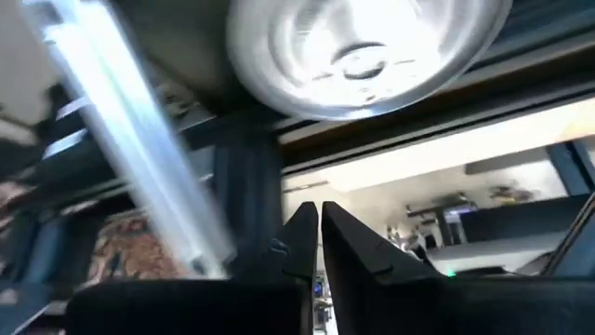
please estimate depth for the surface at [352, 308]
(in centimeters) A rough figure will do. Just the number.

7

How far from the camera would you say the surface at [345, 285] is? (in centimeters) A rough figure will do. Just the number.

8

The surface at [271, 164] or the surface at [493, 296]: which one is farther away from the camera?

surface at [271, 164]

What's the depth of the surface at [364, 279] in this frame? (in centimeters) A rough figure will do. Just the number.

6

What's the distance from my viewpoint to the surface at [104, 185]? (in centimeters) A rough figure will do. Just the number.

26

